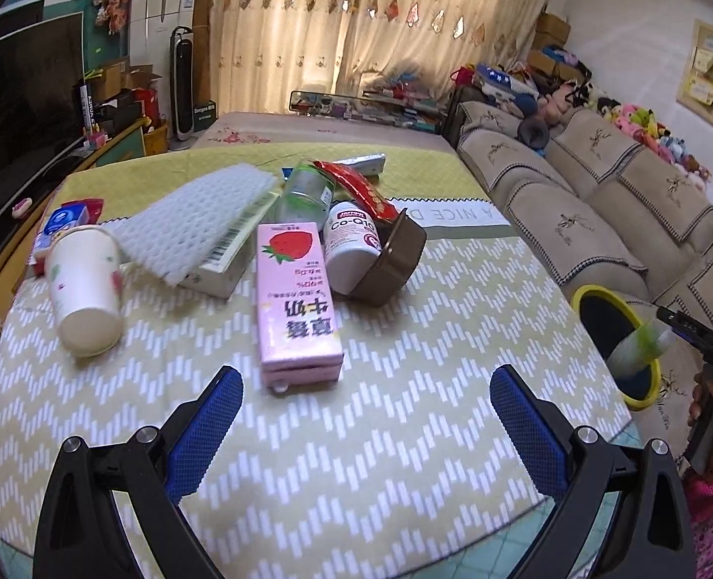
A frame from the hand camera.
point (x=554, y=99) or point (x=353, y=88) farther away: point (x=353, y=88)
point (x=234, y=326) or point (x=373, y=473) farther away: point (x=234, y=326)
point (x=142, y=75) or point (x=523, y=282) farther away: point (x=142, y=75)
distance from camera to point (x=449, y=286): 28 centimeters
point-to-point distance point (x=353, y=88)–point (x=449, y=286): 274 centimeters
